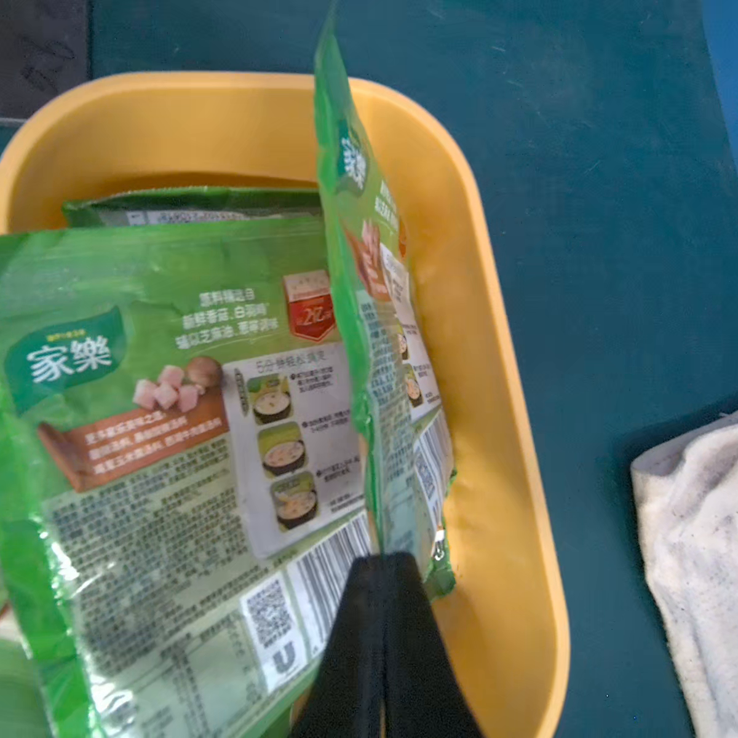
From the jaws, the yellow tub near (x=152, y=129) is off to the left as seen in the photo.
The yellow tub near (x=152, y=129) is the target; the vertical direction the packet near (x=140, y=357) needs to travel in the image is up.
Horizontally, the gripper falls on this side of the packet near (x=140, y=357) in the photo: right
